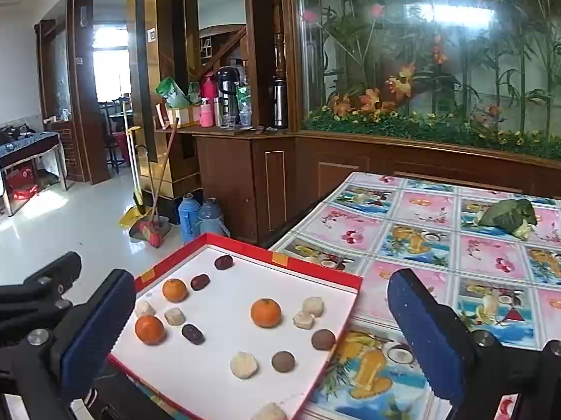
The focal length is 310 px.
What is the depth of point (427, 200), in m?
0.64
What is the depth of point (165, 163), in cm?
213.7
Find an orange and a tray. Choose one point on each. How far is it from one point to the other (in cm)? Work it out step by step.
Orange: at (265, 311), depth ~ 33.1 cm
Tray: at (189, 374), depth ~ 27.0 cm
Offset across the image ~ 9.4 cm
Depth offset = 33.1 - 27.0 = 6.1 cm
Distance = sqrt(offset across the image**2 + depth offset**2) = sqrt(9.4**2 + 6.1**2) = 11.2 cm
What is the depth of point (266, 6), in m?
1.65
